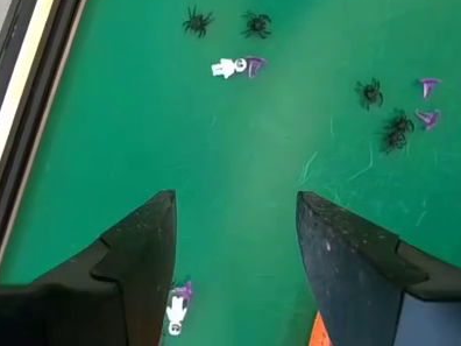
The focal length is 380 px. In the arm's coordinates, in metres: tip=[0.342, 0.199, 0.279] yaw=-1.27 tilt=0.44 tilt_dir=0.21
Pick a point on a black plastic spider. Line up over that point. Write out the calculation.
Black plastic spider: pixel (198, 20)
Going straight down, the gripper lands at: (203, 184)
Gap right in the image ≈ -0.004 m
Gap up in the image ≈ 0.172 m
Image right, in the arm's axes = (cos(yaw), sin(yaw)) = (cos(-1.27), sin(-1.27)) = (0.296, -0.955)
Image up, in the arm's axes = (-sin(yaw), cos(yaw)) = (0.955, 0.296)
Move = gap right × image right + gap up × image up = -0.004 × (0.296, -0.955) + 0.172 × (0.955, 0.296) = (0.163, 0.055) m
Goal = tip + move = (0.342, 0.199) + (0.163, 0.055) = (0.505, 0.254) m
Distance to move = √(0.163² + 0.055²) = 0.172 m
Already lined up (within 0.02 m)? 0.172 ≥ 0.02, so no
